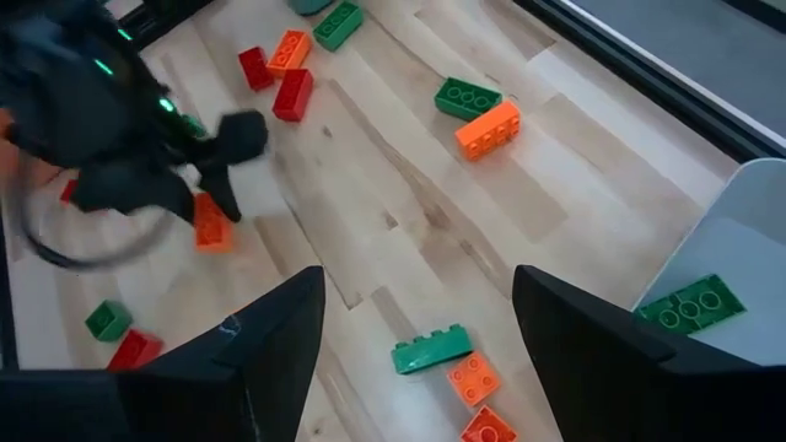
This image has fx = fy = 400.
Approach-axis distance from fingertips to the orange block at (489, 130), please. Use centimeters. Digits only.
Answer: 29.5
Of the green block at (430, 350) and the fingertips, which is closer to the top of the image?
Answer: The fingertips
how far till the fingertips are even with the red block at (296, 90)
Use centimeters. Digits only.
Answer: 41.3
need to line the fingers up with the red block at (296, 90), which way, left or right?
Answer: left
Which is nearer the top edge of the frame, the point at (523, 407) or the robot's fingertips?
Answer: The robot's fingertips
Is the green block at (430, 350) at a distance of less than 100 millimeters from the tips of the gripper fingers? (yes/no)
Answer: No
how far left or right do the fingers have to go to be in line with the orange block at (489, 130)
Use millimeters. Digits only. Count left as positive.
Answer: -83
